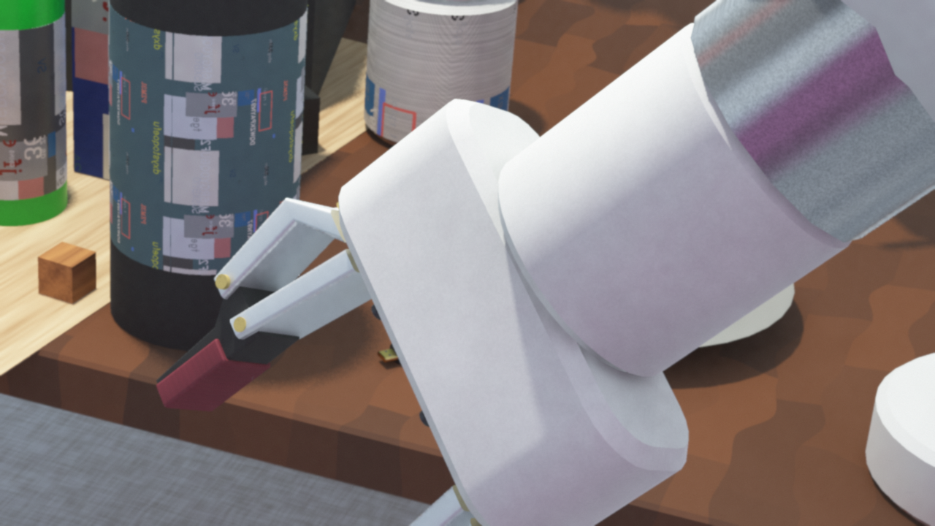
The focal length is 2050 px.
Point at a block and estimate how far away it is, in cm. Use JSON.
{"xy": [67, 272], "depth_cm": 97.2}
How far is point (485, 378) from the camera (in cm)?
53.6
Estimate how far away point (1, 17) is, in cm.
99.5
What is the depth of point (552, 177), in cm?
52.2
